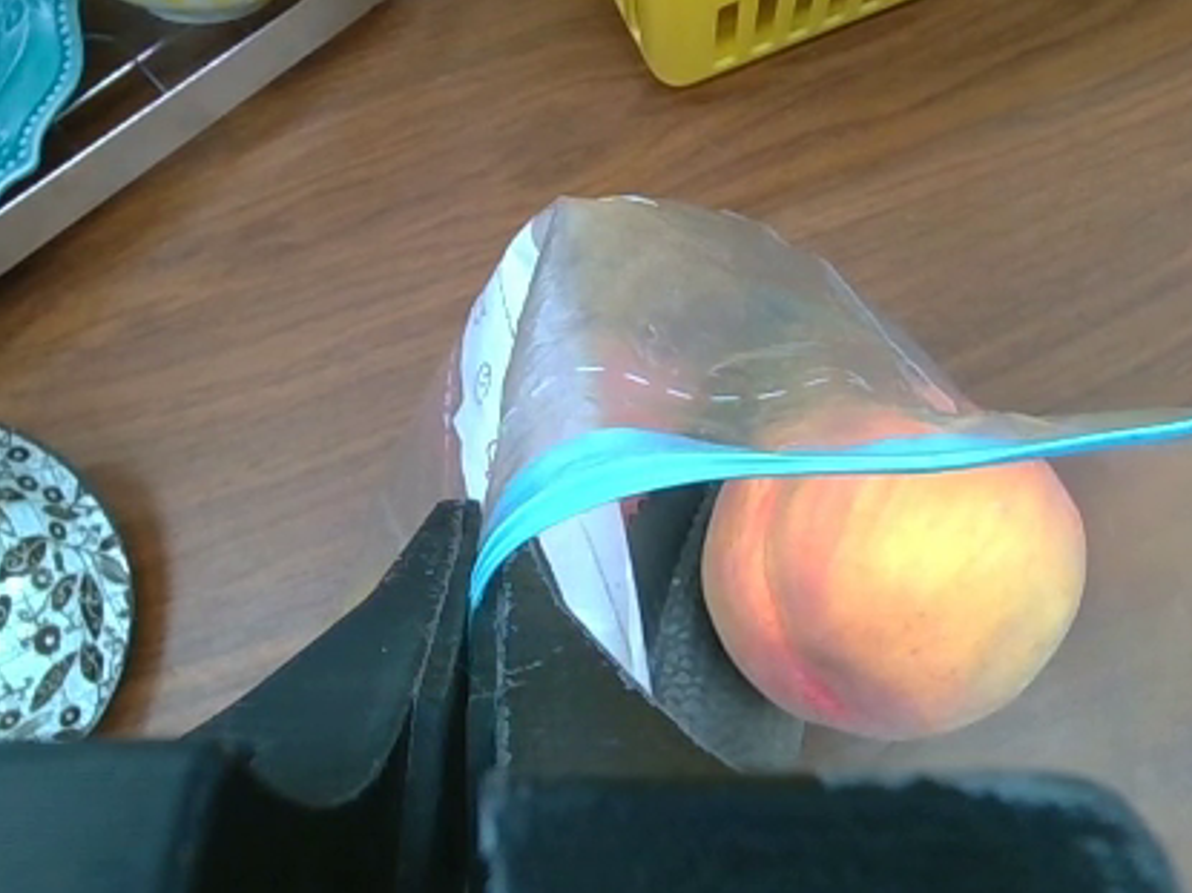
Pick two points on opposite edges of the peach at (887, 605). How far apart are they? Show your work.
Actual size ≈ 7.7 cm
Edges: (712, 617), (1082, 593)
Size in pixels = sqrt((1082 - 712)^2 + (617 - 593)^2) = 371 px
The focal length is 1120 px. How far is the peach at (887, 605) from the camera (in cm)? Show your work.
Depth = focal length * actual size / size in pixels = 1120 * 7.7 / 371 = 23.2 cm
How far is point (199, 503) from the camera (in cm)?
37.8
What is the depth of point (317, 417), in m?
0.385
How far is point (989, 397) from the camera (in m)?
0.372
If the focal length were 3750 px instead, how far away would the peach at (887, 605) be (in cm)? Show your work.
Depth = focal length * actual size / size in pixels = 3750 * 7.7 / 371 = 77.8 cm
